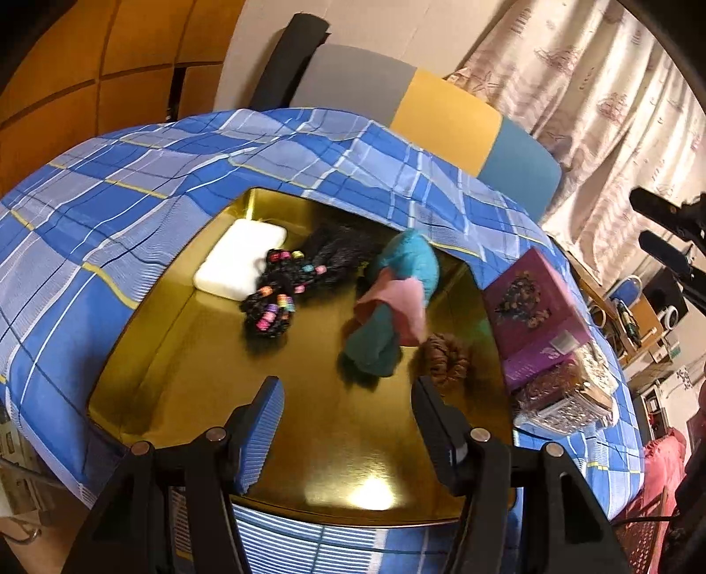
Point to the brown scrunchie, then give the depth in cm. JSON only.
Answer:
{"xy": [446, 358], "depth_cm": 22.9}

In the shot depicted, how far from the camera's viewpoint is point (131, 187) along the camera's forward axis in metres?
0.279

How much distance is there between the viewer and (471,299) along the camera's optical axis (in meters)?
0.281

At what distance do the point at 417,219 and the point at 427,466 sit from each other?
0.403 meters

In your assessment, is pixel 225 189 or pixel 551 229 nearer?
pixel 225 189

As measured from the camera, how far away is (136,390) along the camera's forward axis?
5.53 inches

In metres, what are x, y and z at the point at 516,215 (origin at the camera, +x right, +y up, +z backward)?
(0.543, 0.297, -0.711)

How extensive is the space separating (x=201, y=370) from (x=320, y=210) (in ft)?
0.687

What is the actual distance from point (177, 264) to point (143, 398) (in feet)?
0.335

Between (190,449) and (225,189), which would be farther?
(225,189)

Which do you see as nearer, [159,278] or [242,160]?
[159,278]

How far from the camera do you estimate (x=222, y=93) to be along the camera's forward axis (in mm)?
955

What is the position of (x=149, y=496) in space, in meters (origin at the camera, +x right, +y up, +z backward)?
(-0.051, -0.049, -0.043)

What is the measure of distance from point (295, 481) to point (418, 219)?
0.442m

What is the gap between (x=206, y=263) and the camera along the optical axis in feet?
0.725

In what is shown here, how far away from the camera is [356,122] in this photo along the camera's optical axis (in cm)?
62.5

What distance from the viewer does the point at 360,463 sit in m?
0.172

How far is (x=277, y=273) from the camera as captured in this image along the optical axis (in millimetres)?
215

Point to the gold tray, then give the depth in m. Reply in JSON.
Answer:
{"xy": [185, 318], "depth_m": 0.197}
